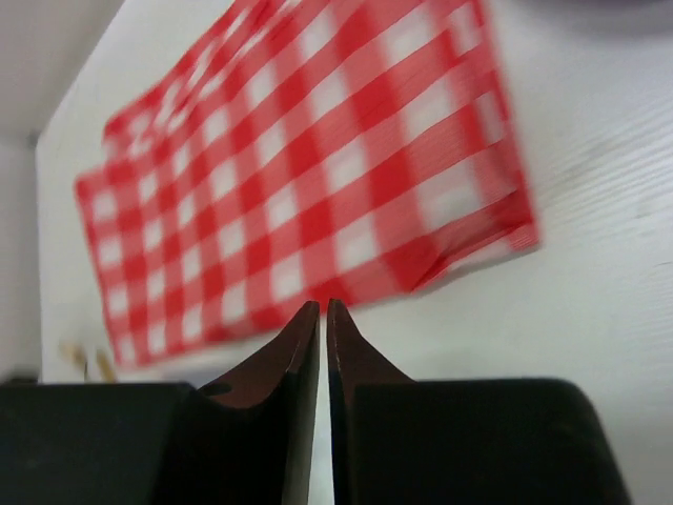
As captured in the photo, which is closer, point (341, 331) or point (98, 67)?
point (341, 331)

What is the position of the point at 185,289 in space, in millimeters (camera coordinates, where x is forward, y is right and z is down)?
(385, -142, 32)

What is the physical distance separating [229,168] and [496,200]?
9.55 inches

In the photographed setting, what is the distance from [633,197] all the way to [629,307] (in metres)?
0.049

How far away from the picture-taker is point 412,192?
0.234 m

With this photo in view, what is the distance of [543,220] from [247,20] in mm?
309

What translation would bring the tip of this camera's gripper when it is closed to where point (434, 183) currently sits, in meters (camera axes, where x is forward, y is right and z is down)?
(0.075, 0.057, -0.058)

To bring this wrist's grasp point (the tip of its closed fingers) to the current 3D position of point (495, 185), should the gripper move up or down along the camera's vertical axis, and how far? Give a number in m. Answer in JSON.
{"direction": "up", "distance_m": 0.053}

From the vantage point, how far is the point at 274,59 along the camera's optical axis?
0.336m

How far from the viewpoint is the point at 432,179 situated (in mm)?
226

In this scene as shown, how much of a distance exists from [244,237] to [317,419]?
30.7 centimetres

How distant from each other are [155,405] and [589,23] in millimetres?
249

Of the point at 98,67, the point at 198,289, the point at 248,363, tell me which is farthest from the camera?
the point at 98,67

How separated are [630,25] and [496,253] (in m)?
0.119

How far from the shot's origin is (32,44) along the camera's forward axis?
0.650 meters

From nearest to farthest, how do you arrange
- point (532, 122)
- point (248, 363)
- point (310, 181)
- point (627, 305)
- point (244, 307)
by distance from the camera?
1. point (248, 363)
2. point (627, 305)
3. point (532, 122)
4. point (310, 181)
5. point (244, 307)

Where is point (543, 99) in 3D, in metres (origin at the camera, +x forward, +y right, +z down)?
(0.211, 0.105, -0.080)

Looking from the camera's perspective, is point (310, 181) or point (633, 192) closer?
point (633, 192)

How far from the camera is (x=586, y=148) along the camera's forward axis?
0.646 feet

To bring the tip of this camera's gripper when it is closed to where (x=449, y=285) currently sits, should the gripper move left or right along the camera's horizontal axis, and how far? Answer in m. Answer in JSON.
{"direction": "right", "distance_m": 0.068}

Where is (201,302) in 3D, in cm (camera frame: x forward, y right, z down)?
(36.5, -12.1, 4.1)

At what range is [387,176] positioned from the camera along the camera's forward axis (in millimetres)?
250

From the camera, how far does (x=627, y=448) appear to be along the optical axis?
17.8cm

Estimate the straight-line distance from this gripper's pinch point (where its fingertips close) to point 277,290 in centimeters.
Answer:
15.8

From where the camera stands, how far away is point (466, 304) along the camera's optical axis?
0.228 meters

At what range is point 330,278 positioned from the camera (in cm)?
27.0
